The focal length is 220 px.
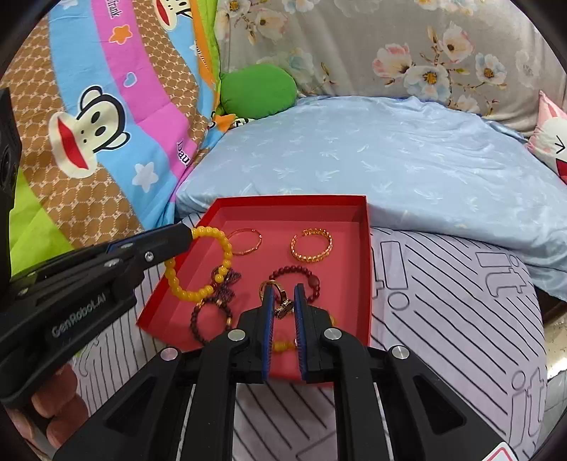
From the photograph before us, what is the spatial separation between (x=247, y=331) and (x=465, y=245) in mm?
327

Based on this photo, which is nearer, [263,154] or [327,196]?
[327,196]

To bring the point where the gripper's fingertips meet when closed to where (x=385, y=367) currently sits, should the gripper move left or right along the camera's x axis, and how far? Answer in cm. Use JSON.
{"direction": "right", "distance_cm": 3.6}

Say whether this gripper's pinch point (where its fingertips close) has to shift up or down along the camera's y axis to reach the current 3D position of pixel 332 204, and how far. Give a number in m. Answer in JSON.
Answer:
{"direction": "up", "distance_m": 0.086}

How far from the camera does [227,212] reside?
0.369 metres

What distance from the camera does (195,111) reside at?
0.495m

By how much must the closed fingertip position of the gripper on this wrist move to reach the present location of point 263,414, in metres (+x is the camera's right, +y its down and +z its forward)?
(-0.021, 0.128, 0.027)

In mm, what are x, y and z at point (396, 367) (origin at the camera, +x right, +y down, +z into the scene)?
(37, 43, 58)

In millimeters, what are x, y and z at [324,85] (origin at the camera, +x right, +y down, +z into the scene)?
(185, -708, 824)

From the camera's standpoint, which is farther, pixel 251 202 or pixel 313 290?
pixel 251 202

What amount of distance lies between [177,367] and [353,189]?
334 mm

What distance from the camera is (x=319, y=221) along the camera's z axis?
33.7 cm

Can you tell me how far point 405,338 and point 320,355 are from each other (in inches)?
6.66

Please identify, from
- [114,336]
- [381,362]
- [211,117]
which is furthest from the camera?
[211,117]

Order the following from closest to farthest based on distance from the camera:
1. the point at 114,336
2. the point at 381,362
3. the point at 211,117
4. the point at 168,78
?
the point at 381,362
the point at 114,336
the point at 168,78
the point at 211,117

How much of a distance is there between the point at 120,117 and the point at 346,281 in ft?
1.784

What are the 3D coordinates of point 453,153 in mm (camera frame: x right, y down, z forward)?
(410, -207, 386)

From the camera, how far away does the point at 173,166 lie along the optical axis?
1.458 feet

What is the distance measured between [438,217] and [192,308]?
0.365 meters

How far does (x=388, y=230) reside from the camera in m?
0.296

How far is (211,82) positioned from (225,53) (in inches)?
10.28

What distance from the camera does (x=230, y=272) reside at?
0.943 ft

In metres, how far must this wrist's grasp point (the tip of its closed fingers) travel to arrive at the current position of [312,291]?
0.129

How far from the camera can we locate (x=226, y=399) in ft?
0.160

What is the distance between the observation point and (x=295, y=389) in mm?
173

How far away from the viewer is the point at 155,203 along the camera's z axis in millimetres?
394

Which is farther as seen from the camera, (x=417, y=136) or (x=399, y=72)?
(x=399, y=72)
